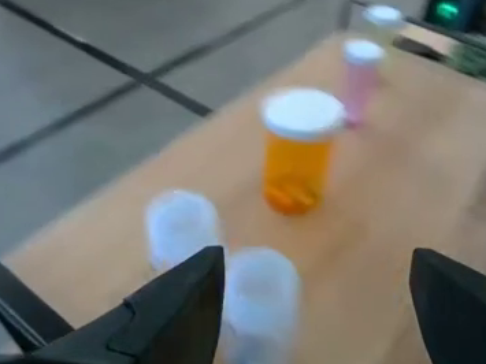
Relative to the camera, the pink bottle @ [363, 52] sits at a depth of 32.0 cm.
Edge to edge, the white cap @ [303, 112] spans 4.6 cm.
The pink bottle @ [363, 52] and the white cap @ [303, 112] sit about 10.2 cm from each other.
